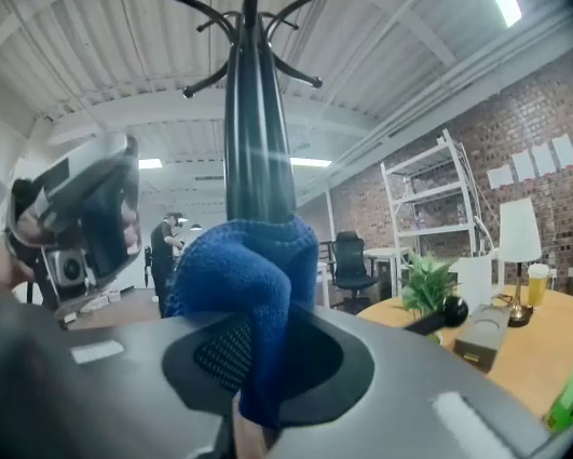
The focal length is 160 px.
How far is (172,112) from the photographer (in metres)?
1.382

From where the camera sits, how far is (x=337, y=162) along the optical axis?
128.56 inches

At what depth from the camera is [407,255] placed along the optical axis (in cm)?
225.0

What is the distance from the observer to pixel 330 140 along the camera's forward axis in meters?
2.949

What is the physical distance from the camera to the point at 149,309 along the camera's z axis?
7.967 ft

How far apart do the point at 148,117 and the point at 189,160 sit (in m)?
1.901

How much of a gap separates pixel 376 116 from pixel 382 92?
1.829 feet

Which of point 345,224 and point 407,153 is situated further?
point 345,224

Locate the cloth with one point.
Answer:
[240,270]

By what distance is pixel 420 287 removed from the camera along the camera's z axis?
28.6 cm

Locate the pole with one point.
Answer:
(256,130)

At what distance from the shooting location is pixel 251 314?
0.084m

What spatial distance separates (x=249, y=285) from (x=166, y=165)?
4.256 meters

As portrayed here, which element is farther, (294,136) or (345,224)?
(345,224)

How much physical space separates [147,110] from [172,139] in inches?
44.58

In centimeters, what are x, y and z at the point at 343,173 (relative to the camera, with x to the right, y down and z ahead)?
(137.1, -131.8, 365.8)

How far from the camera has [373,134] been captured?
2217 millimetres

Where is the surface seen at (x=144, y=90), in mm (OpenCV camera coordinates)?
(-1733, -1710, 1169)

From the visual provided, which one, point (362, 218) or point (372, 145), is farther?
point (362, 218)
